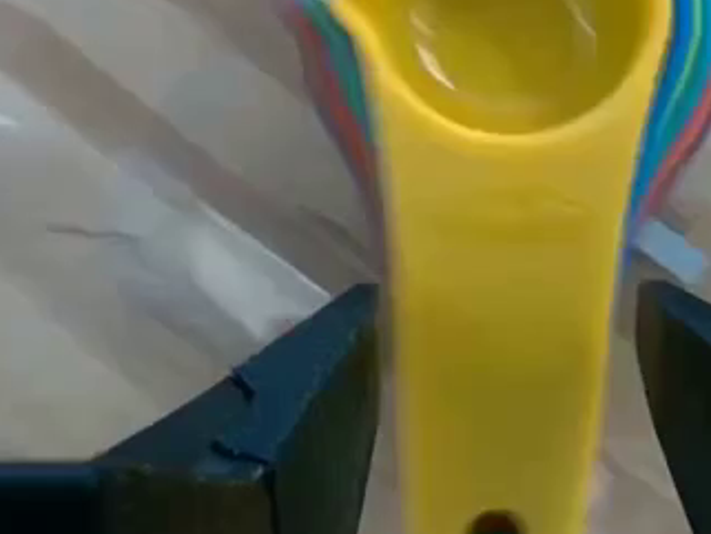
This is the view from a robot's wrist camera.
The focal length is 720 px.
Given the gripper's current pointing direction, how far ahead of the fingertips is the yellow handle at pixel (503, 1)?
0.022 m
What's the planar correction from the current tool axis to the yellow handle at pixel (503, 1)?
left by 0.002 m, then up by 0.043 m
